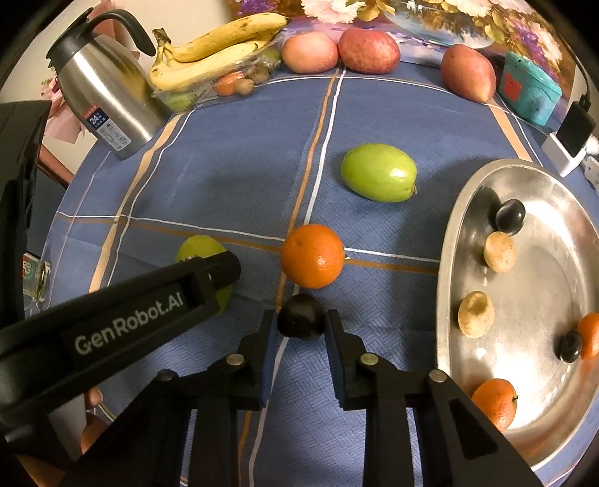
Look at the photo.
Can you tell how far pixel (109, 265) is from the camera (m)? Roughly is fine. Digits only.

0.19

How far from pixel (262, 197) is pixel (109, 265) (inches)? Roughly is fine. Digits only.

7

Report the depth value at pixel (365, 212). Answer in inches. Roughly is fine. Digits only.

6

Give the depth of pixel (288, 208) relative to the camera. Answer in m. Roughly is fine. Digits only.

0.16

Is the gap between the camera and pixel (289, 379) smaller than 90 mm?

No

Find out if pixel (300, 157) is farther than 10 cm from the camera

Yes

